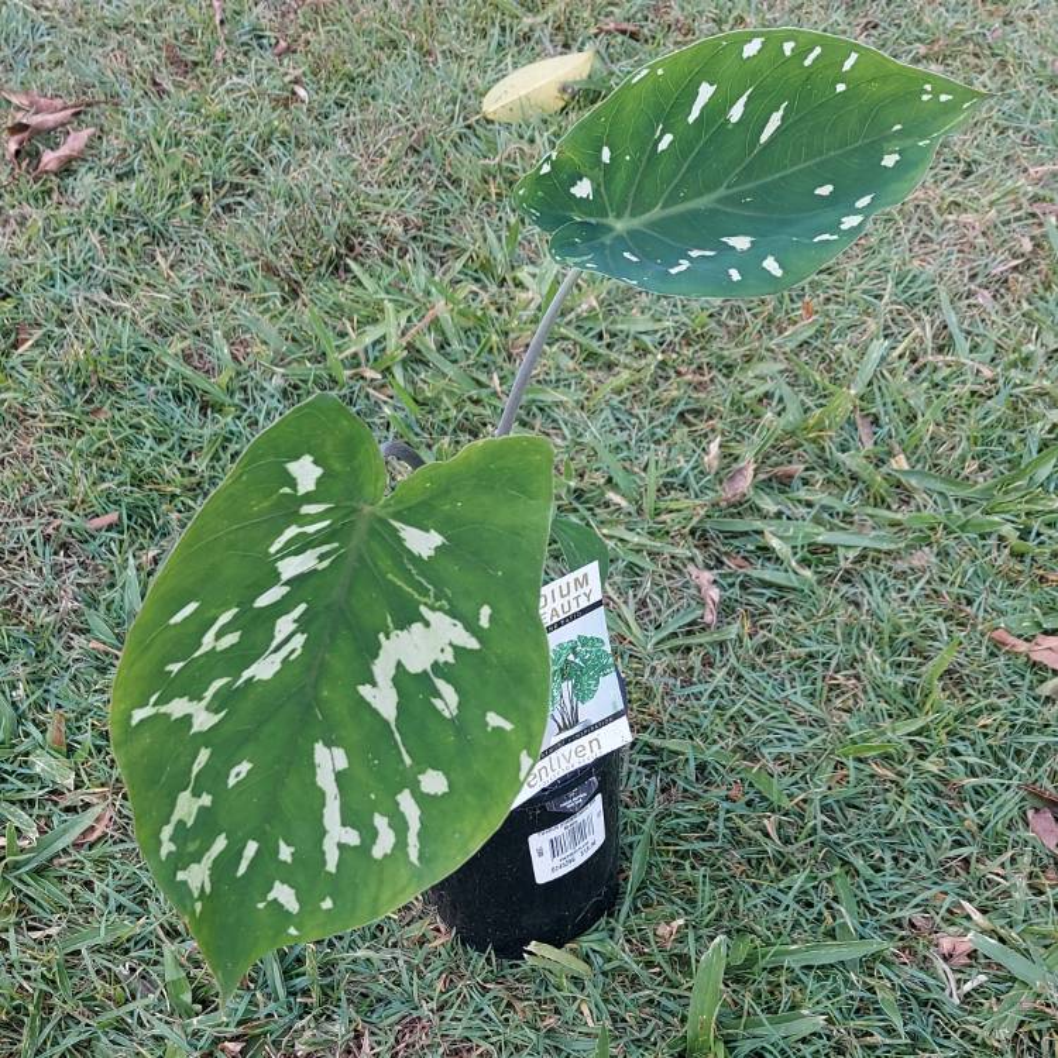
How wide is the plant stem near column 533, row 354 where the fingers would close on it? Measure in centimetres.

0.8 centimetres.

I'd like to know the distance between the plant label tag near column 579, row 680 and the plant stem near column 533, row 354. Measure in centimetres.

18.4 centimetres.

